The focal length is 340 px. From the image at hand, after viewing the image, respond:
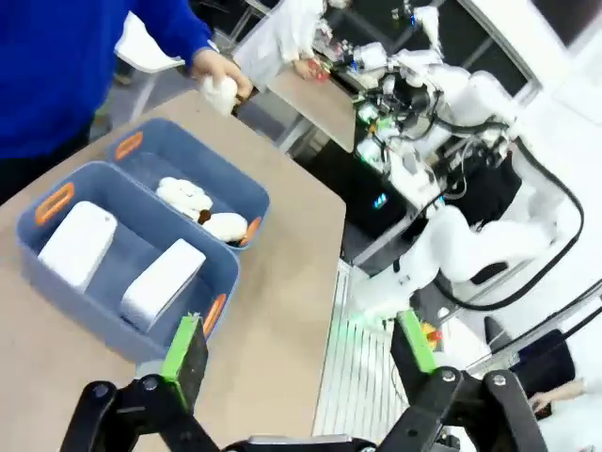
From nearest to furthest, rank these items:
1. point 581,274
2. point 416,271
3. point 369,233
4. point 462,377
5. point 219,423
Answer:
1. point 462,377
2. point 219,423
3. point 416,271
4. point 581,274
5. point 369,233

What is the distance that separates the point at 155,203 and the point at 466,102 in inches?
27.21

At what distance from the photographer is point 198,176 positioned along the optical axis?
2.158 ft

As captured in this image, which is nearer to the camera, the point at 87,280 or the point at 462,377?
the point at 462,377

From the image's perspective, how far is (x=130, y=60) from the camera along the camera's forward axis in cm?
84.7

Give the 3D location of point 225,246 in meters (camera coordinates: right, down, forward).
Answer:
(-0.110, 0.022, 0.489)

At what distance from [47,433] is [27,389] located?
0.184 feet

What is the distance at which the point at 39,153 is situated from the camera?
491 millimetres

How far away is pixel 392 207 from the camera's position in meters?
2.99

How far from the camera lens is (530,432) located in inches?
2.48

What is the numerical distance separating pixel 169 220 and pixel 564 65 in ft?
15.46

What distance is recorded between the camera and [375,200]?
3.02m

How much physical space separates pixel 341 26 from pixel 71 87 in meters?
4.25

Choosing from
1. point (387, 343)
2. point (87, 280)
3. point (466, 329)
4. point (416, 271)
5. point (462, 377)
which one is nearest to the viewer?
point (462, 377)

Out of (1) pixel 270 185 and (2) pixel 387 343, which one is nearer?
(1) pixel 270 185

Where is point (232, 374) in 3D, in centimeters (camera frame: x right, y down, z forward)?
(-10.1, 21.2, 47.0)

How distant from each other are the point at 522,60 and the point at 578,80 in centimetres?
76.9

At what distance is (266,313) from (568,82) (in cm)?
460.5

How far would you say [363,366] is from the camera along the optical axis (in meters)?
0.88

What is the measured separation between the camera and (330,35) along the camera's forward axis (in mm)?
3556

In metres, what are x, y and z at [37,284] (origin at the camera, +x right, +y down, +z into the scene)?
(-0.331, 0.067, 0.334)

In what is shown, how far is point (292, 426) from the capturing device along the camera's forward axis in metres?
0.47

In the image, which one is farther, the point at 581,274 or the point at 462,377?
the point at 581,274
